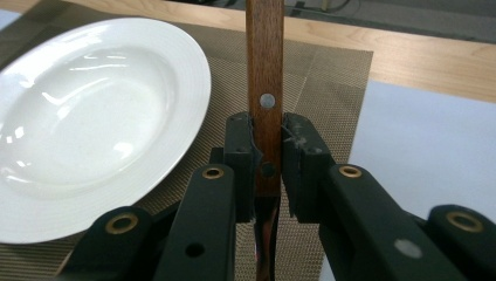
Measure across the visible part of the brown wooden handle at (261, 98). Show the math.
Actual size: about 1.2 cm
Opposite edges: (248, 98), (281, 98)
Apparent size = 281 - 248 = 33 px
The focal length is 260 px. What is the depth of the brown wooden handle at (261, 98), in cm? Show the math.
Depth = focal length * actual size / apparent size = 260 * 1.2 / 33 = 9.5 cm
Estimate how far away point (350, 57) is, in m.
0.245
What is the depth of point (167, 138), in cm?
18.3
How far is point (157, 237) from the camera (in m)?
0.064
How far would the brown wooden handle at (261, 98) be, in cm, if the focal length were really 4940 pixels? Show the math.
Depth = focal length * actual size / apparent size = 4940 * 1.2 / 33 = 179.6 cm
